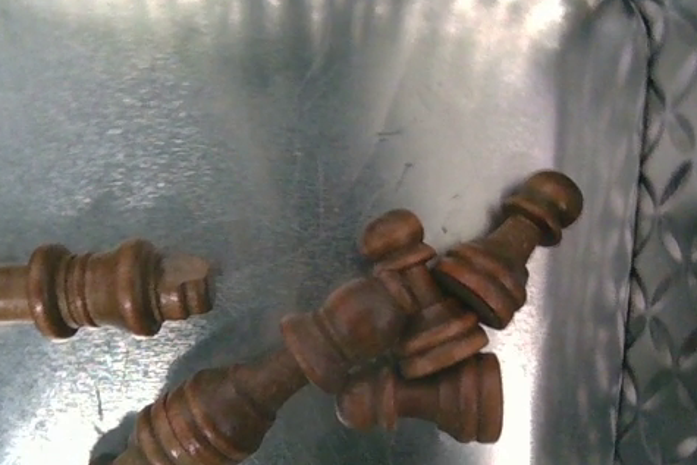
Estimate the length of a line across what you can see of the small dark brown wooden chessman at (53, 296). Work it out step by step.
Physical size ≈ 1.4 cm
Edges: (52, 245), (54, 336)
Size in pixels = √((54 − 52)² + (336 − 245)²) = 91 px
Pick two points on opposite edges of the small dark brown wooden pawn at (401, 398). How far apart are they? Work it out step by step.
Physical size ≈ 2.7 cm
Edges: (338, 398), (502, 398)
Size in pixels = 502 − 338 = 164 px
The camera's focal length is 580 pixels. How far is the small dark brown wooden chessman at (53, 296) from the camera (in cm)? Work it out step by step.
Depth = focal length × physical size ÷ size in pixels = 580 × 1.4 ÷ 91 = 8.9 cm
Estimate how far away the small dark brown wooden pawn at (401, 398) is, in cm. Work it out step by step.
Depth = focal length × physical size ÷ size in pixels = 580 × 2.7 ÷ 164 = 9.5 cm
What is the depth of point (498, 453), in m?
0.111
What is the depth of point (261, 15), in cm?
10.1
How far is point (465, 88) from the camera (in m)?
0.104
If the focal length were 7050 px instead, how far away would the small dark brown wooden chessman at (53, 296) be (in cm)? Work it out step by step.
Depth = focal length × physical size ÷ size in pixels = 7050 × 1.4 ÷ 91 = 108.5 cm
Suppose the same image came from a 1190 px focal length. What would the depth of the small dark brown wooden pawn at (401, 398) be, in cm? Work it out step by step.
Depth = focal length × physical size ÷ size in pixels = 1190 × 2.7 ÷ 164 = 19.6 cm
